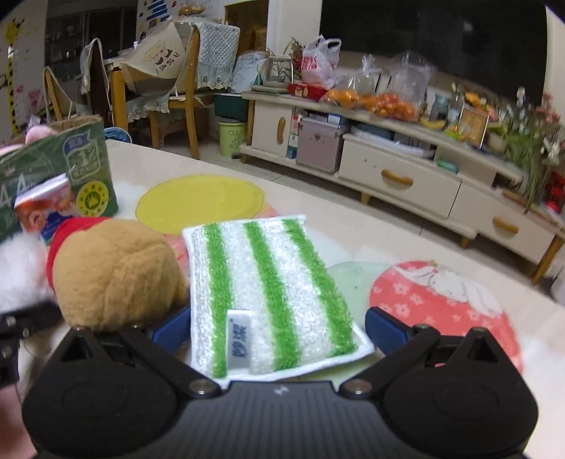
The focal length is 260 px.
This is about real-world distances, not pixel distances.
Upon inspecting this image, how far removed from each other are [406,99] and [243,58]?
1.03m

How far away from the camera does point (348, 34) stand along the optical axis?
0.93 metres

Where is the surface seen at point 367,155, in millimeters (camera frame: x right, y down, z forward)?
(344, -369, 981)

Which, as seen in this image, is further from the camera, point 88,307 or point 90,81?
point 90,81

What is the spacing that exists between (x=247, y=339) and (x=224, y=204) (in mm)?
165

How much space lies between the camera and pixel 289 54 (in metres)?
1.14

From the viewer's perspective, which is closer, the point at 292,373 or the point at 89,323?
the point at 89,323

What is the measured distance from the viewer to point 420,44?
781 millimetres

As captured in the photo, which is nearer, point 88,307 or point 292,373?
point 88,307

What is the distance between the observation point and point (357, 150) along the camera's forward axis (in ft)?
3.27

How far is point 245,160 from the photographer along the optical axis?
1.41 metres

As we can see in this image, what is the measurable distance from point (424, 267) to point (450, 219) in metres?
0.91

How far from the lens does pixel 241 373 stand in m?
0.11

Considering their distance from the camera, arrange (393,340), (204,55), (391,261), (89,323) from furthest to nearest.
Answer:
(204,55), (391,261), (393,340), (89,323)

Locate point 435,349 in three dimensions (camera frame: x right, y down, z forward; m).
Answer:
(0.053, 0.035, 0.075)

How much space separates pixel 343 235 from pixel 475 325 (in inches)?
5.24

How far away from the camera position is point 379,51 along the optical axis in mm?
901

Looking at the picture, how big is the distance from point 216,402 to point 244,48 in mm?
1847

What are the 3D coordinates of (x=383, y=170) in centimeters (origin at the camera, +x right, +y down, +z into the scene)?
(40.5, -30.3, 96.7)

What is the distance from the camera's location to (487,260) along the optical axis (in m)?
0.86

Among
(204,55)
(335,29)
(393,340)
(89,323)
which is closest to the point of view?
(89,323)

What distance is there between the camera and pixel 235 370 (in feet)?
0.35

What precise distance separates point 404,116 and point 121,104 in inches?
58.42
